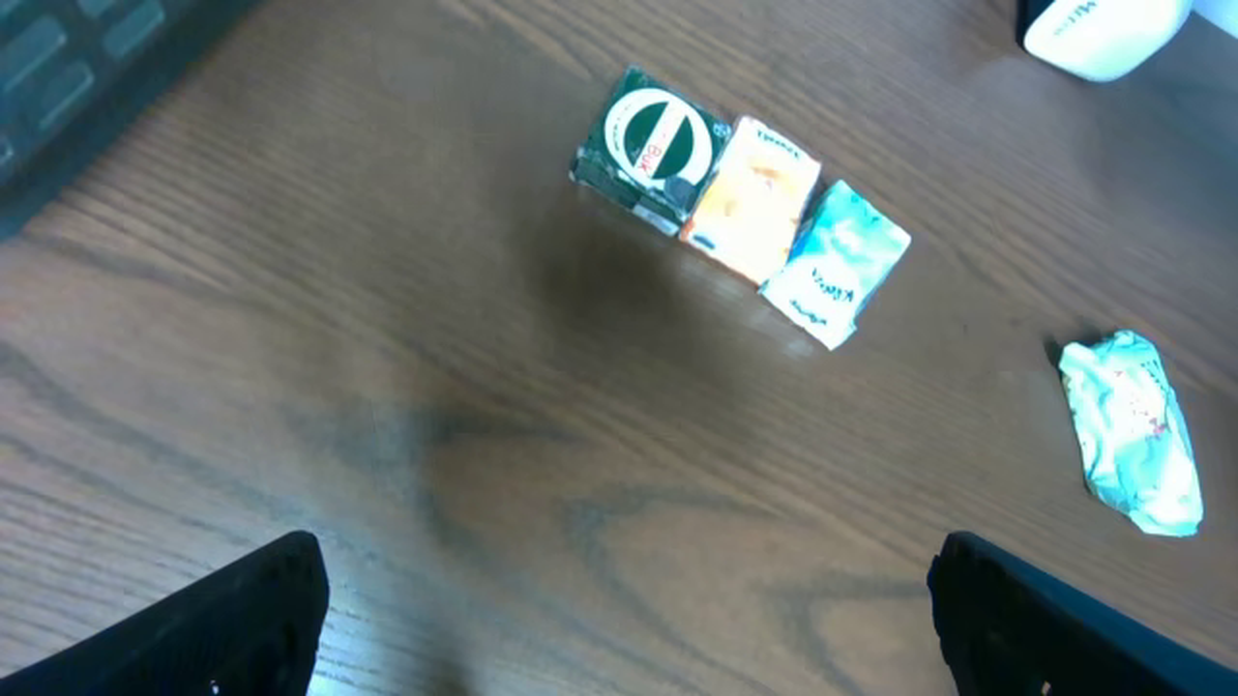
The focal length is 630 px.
Can you estimate how wide the green packet at (647, 155) actually is?
0.059 m
Give the depth of the green packet at (647, 155) relative to the camera.
0.304 m
